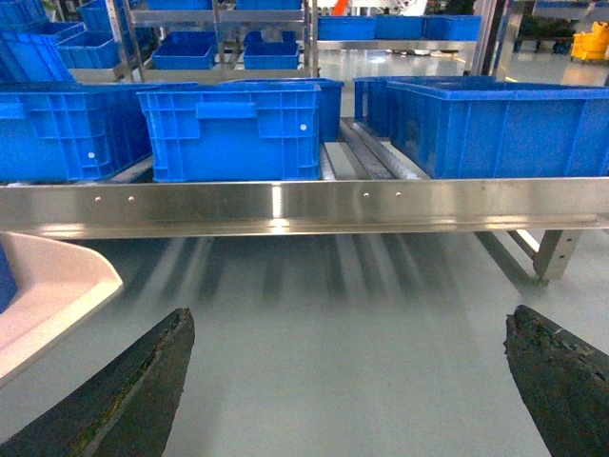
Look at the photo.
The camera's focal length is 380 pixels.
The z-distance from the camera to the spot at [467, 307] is 0.937 m.
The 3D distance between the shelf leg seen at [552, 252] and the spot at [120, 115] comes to 1.064 m.
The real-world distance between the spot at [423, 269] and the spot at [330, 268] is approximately 0.261 m.
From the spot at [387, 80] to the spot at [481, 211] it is 0.546 m.
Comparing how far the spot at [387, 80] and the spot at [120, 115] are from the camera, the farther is the spot at [387, 80].
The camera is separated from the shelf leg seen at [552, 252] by 0.950 m.
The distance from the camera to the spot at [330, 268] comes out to 1.077 m.
